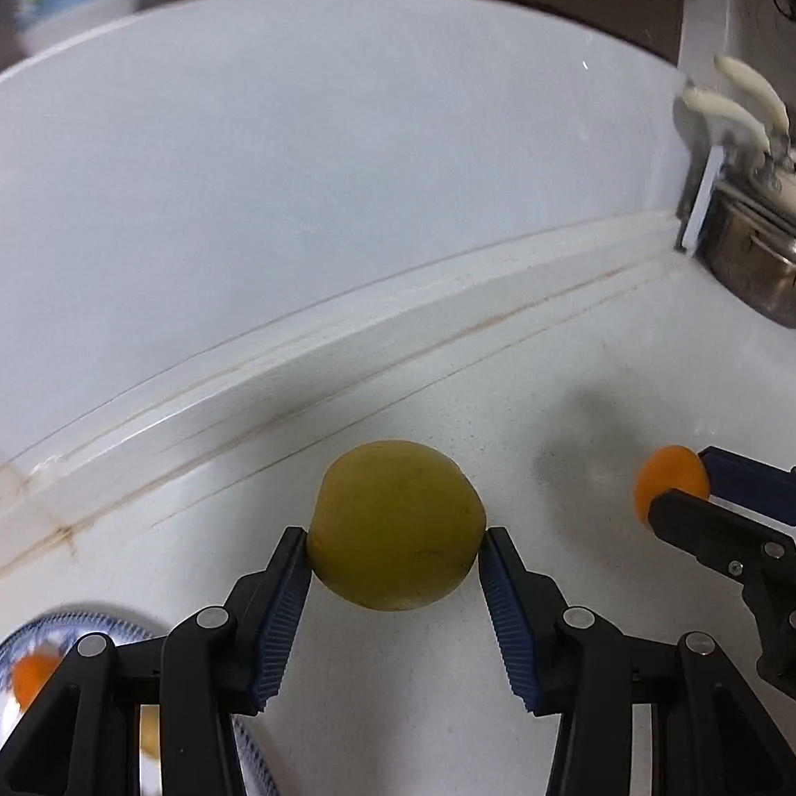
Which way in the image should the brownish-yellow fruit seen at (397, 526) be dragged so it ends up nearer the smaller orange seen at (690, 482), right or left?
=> right
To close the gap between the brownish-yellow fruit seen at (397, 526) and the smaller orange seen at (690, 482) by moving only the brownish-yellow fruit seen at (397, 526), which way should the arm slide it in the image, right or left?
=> right
